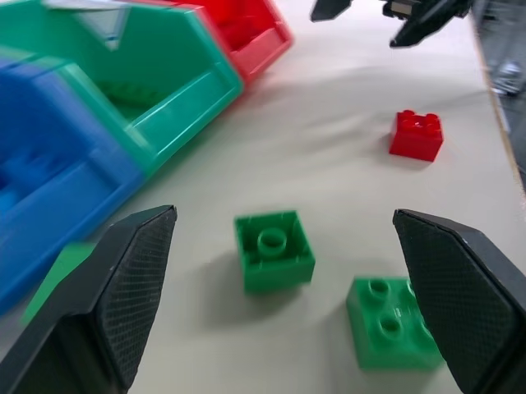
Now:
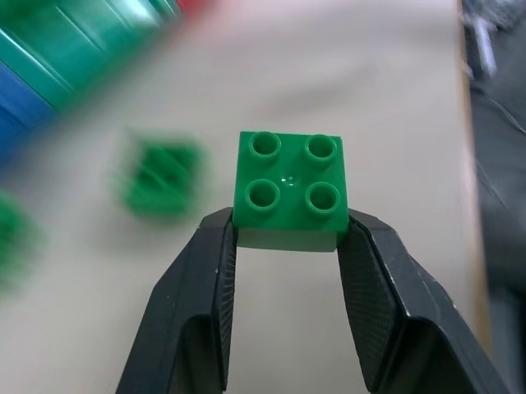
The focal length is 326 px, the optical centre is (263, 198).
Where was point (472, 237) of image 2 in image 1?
out of view
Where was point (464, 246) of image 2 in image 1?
out of view
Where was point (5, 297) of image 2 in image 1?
hidden
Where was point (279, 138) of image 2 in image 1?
moved
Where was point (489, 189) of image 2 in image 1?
out of view
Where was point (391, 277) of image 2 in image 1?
on the gripper
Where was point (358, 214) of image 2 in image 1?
on the gripper
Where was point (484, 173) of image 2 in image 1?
out of view
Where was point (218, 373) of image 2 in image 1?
on the gripper
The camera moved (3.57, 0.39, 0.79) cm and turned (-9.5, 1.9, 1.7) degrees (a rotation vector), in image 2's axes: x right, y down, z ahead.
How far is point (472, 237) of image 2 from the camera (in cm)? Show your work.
In image 1: out of view, so can't triangulate
Estimated depth ≈ 15.4 cm
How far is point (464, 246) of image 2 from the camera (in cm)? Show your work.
In image 1: out of view, so can't triangulate
Estimated depth ≈ 15.1 cm
